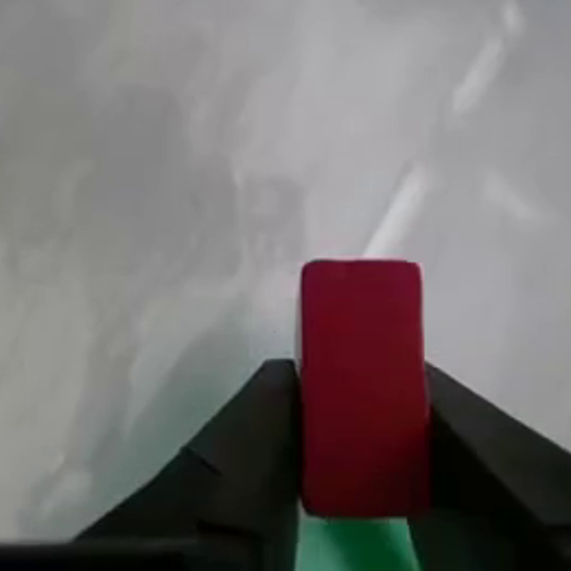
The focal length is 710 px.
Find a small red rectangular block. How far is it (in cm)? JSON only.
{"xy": [364, 386], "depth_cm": 8.6}
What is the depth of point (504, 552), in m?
0.07
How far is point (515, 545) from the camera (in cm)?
6.2
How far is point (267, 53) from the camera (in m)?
0.22
